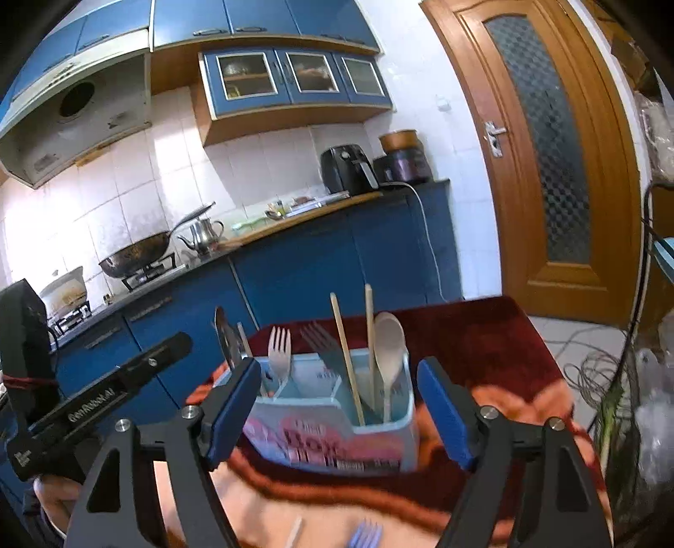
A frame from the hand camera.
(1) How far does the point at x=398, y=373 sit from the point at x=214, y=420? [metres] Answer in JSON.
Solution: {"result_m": 0.167}
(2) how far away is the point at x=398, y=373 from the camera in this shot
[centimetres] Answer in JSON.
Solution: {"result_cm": 20.7}
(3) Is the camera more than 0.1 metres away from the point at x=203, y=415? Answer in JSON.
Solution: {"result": false}
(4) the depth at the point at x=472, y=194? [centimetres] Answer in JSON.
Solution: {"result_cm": 122.7}
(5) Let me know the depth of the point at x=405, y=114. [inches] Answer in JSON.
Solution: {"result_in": 50.1}
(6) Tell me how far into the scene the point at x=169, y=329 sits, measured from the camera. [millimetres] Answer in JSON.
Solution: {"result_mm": 639}
